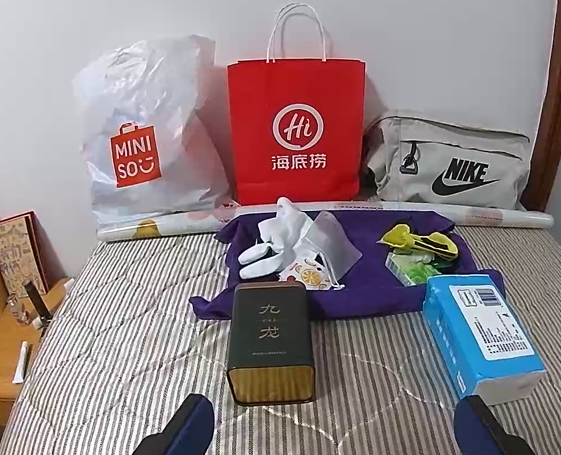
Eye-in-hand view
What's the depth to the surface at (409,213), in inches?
23 in

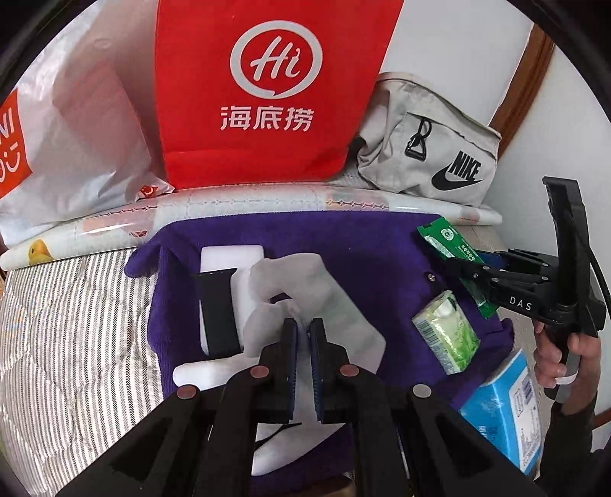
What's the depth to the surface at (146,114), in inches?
7 in

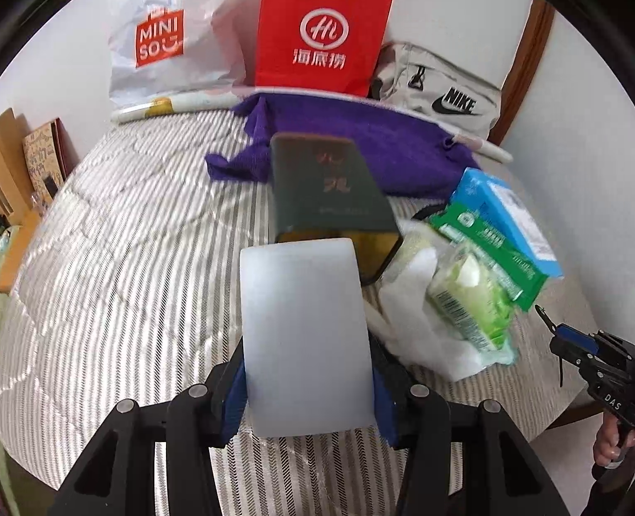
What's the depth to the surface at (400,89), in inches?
17 in

